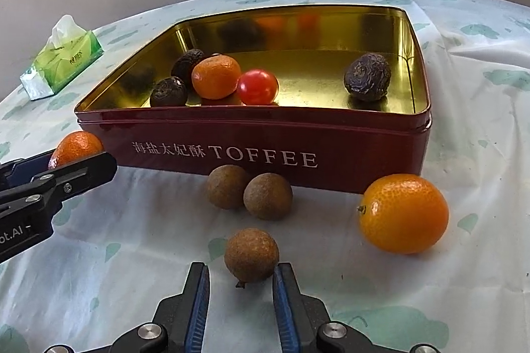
> Moving at the same steady speed straight from the camera, which could the gripper reach first, the red tomato seen at (259,86) or the brown round fruit seen at (267,195)? Format: JSON
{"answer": "the brown round fruit"}
> Of the brown round fruit seen at (267,195) and the red tomato seen at (259,86), is the brown round fruit seen at (267,195) the one that isn't nearer the camera? Format: JSON
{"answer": "no"}
